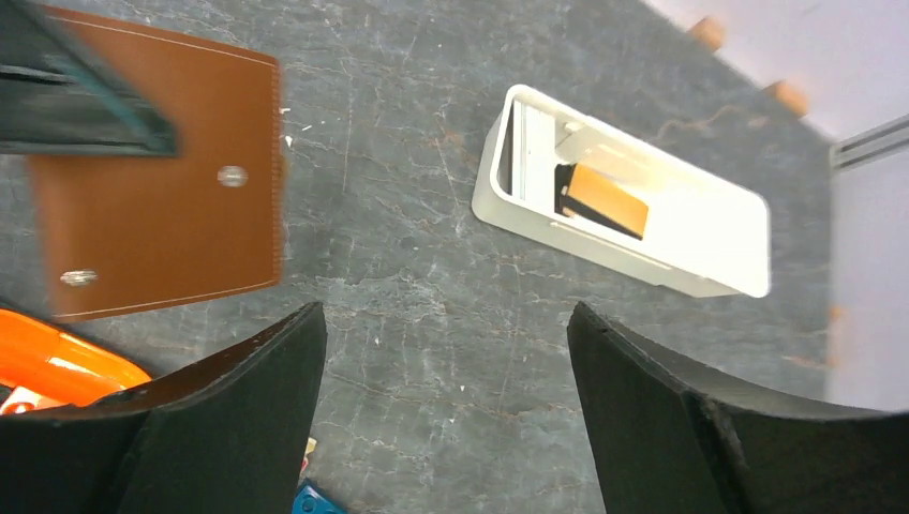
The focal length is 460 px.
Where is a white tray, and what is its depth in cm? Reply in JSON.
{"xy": [702, 252], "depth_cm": 43.5}
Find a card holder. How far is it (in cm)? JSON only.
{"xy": [162, 225], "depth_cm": 17.5}
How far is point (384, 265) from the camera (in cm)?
34.3
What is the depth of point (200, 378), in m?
0.086
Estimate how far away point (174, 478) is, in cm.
6.8
